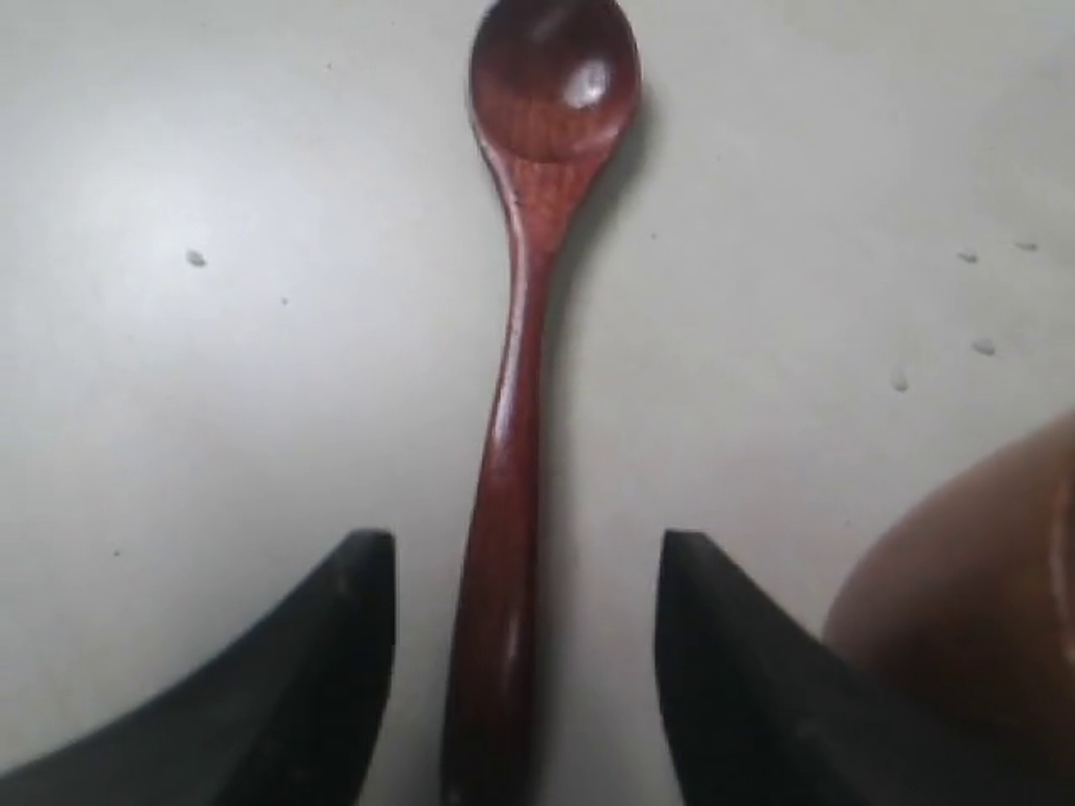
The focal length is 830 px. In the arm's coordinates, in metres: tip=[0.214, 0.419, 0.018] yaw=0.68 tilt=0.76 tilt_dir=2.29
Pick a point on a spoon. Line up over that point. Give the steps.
Spoon: at (555, 62)
Spot straight below the gripper: (532, 606)
Gap right in the picture ≈ 0.002 m
Gap up in the picture ≈ 0.119 m
Picture right, in the arm's axes = (cos(yaw), sin(yaw)) = (cos(0.68), sin(0.68)) = (0.778, 0.629)
Picture up, in the arm's axes = (-sin(yaw), cos(yaw)) = (-0.629, 0.778)
Move = gap right × picture right + gap up × picture up = 0.002 × (0.778, 0.629) + 0.119 × (-0.629, 0.778) = (-0.073, 0.094) m
Target = tip + move = (0.214, 0.419) + (-0.073, 0.094) = (0.141, 0.513) m
Length of the move = √((-0.073)² + 0.094²) = 0.119 m
Lined up to begin with (within 0.02 m)? 0.119 ≥ 0.02, so no
